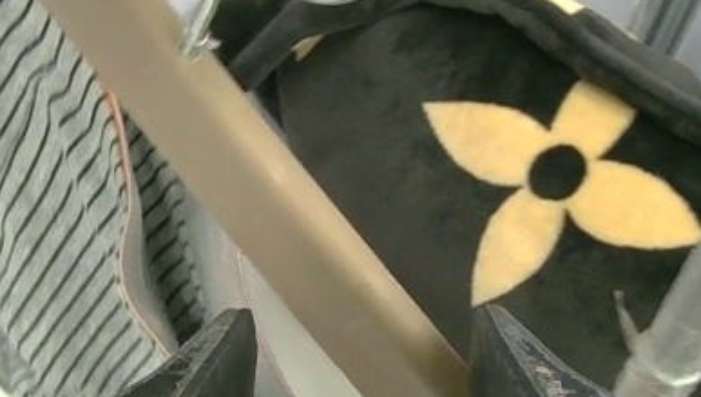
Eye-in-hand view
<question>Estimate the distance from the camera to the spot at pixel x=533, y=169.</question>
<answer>44.2 centimeters.</answer>
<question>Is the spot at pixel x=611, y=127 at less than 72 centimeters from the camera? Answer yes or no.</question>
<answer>Yes.</answer>
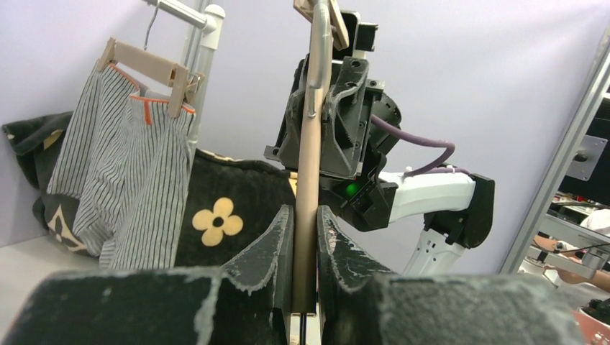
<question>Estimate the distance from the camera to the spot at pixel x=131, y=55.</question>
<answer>41.5 centimeters.</answer>
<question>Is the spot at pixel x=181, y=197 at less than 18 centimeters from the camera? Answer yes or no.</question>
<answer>No.</answer>
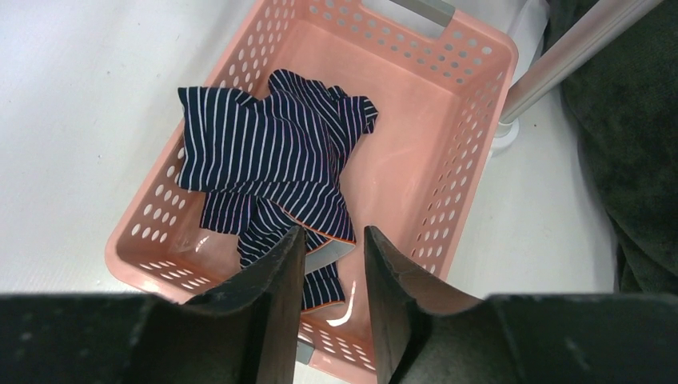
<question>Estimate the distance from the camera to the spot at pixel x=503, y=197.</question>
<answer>35.1 centimeters.</answer>
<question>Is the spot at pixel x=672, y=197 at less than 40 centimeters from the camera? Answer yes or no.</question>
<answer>Yes.</answer>
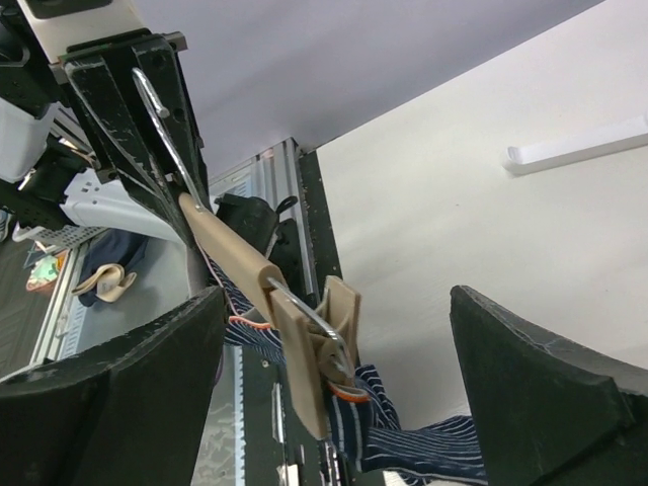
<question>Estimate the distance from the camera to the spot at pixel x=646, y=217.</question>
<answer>44.0 centimeters.</answer>
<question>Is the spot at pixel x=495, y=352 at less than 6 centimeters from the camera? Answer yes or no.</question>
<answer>No.</answer>
